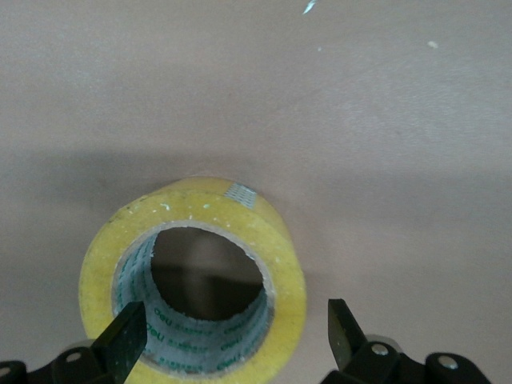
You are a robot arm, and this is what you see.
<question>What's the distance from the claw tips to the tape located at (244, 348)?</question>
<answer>0.02 meters away.</answer>
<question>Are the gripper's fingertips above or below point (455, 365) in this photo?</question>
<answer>The gripper's fingertips appear above point (455, 365) in the photo.</answer>
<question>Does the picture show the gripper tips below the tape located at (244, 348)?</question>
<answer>No.</answer>
